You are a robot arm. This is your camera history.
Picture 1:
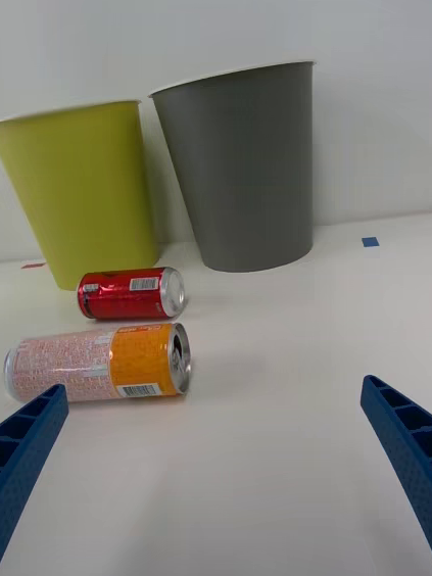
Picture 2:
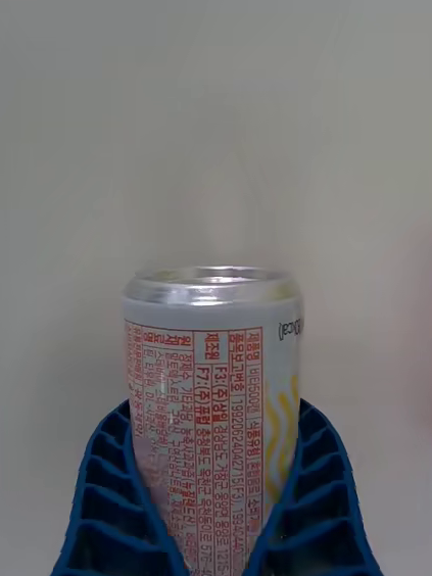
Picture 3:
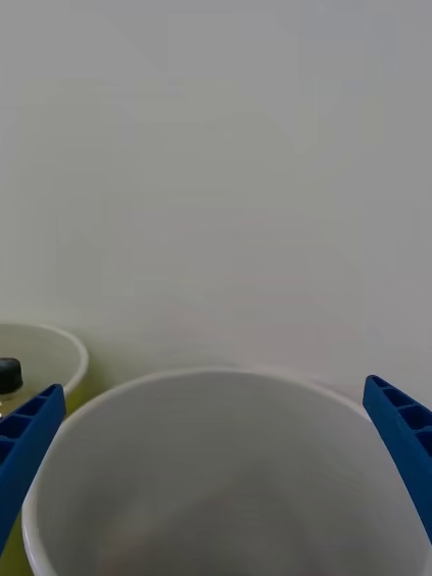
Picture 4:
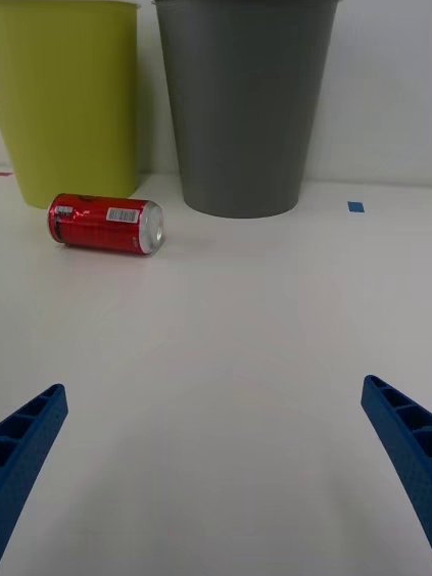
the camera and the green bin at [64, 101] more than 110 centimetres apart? No
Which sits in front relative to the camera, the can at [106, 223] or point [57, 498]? Point [57, 498] sits closer.
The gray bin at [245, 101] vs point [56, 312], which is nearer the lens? Point [56, 312] is nearer.
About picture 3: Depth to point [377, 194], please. Point [377, 194] sits about 24.2 centimetres away.
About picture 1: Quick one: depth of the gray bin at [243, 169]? Roughly 44.7 centimetres.
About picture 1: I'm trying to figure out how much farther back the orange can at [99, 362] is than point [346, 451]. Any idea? It's 5.5 centimetres farther away.
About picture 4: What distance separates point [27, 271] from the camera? That's 37.3 centimetres.
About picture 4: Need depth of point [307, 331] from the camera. It's 30.0 centimetres away.
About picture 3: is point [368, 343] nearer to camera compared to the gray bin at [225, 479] Yes
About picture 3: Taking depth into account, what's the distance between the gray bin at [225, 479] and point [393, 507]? Roughly 12.3 centimetres.
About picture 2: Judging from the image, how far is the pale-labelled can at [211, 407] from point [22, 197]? roughly 9.4 centimetres
